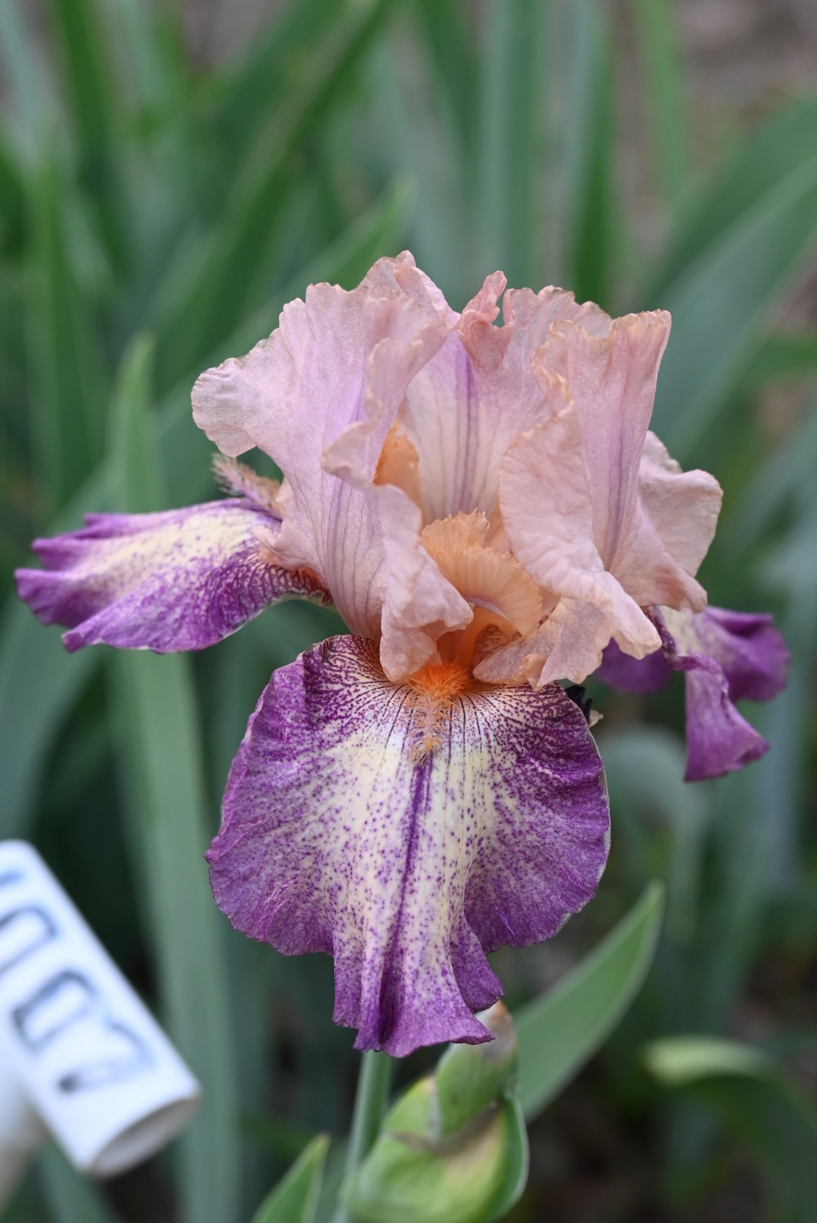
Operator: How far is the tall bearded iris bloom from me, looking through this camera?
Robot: About 284 mm.
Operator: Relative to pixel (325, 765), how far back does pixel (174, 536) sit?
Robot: About 49 mm.
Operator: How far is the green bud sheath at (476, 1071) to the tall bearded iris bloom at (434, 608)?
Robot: About 86 mm.
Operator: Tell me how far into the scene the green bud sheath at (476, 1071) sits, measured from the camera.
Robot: About 308 mm.
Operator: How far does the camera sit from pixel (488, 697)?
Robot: About 292 mm.
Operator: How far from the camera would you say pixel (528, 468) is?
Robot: About 278 mm.
